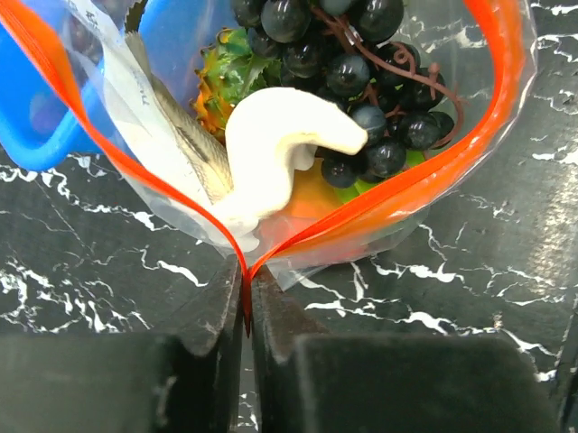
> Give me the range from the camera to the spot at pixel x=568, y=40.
0.272 m
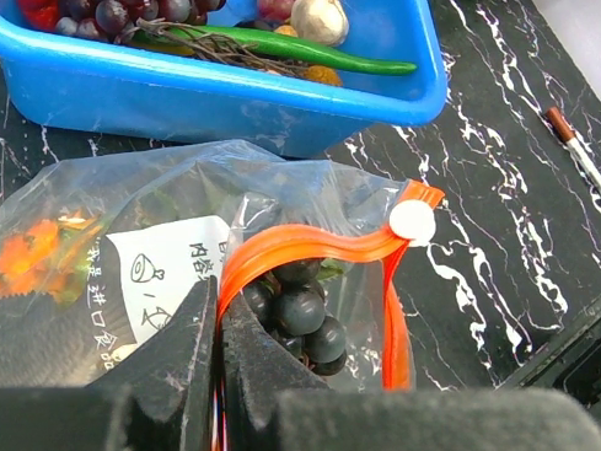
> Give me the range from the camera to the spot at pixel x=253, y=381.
0.081 m
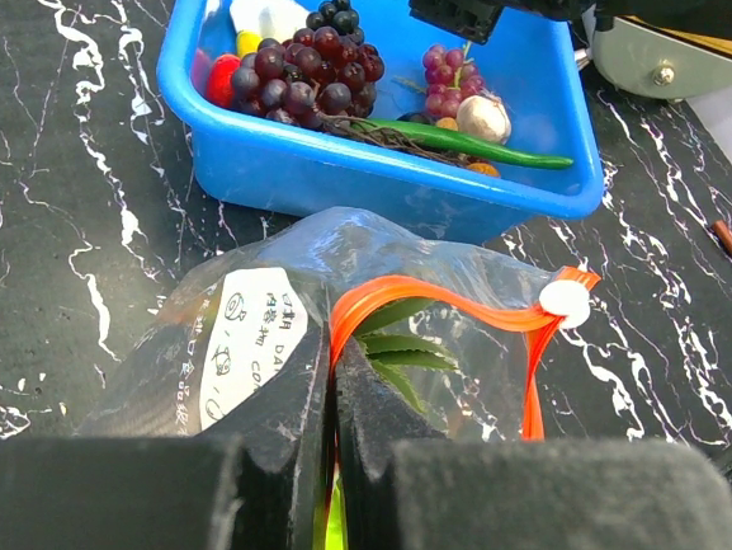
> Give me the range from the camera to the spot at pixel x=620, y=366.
0.503 m
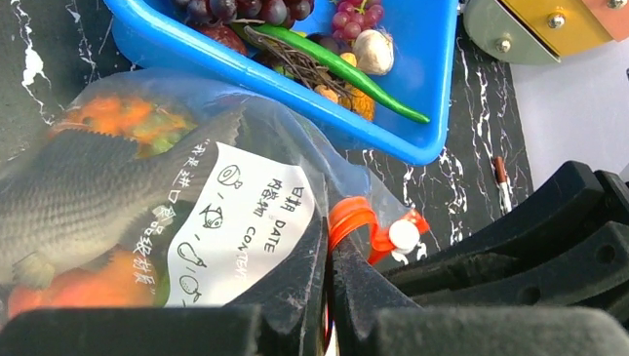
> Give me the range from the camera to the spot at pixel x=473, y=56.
0.672 m
